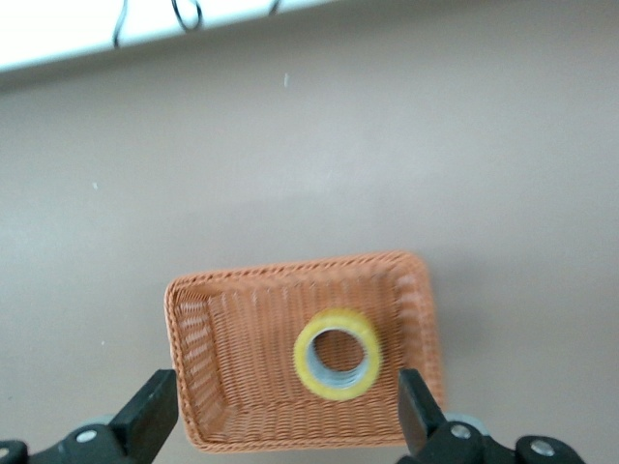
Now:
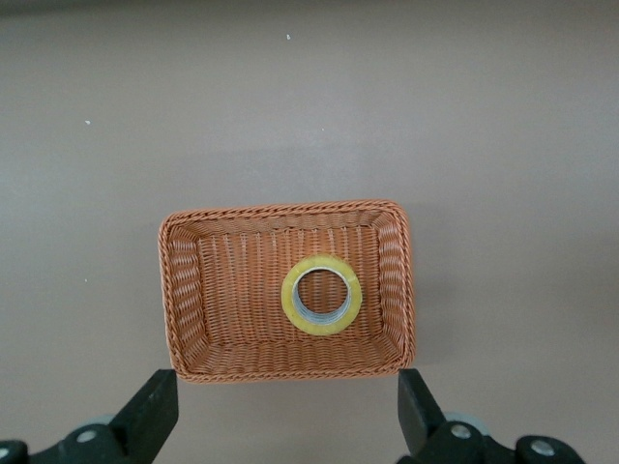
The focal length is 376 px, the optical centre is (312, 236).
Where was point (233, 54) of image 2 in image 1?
[231, 104]
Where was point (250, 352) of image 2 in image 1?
[268, 415]
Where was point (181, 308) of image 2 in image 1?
[193, 373]
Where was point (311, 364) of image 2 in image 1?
[331, 430]
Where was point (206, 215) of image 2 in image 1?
[211, 277]
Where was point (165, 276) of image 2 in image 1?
[174, 343]
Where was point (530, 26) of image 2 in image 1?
[554, 41]
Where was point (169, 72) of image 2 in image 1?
[169, 129]
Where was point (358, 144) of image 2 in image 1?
[368, 188]
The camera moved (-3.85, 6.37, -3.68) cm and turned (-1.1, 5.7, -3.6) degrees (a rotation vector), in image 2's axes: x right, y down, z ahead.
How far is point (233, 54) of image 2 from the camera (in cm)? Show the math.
In image 1: (231, 104)
Lens distortion: small
Corrected for the turn = (231, 104) rotated by (1.1, -5.7, 3.6) degrees = (199, 86)
Shift in x = 199 - 233 = -34 px
Pixels from centre = 199 - 312 = -113 px
Depth = (focal length * move right - pixels from centre * move ahead) / shift = (376 * (-3.85) - (-113) * (-3.68)) / (-34) = (-1447.6 - 415.84) / (-34) = -1863.44 / (-34) = 54.8 cm
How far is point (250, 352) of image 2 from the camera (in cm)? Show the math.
In image 1: (268, 415)
Lens distortion: small
Corrected for the turn = (268, 415) rotated by (1.1, -5.7, 3.6) degrees = (219, 405)
Shift in y = 405 - 352 = 53 px
Pixels from centre = 405 - 236 = 169 px
Depth = (focal length * move down - pixels from centre * move ahead) / shift = (376 * 6.37 - 169 * (-3.68)) / 53 = (2395.12 - (-621.92)) / 53 = 3017.04 / 53 = 56.9 cm
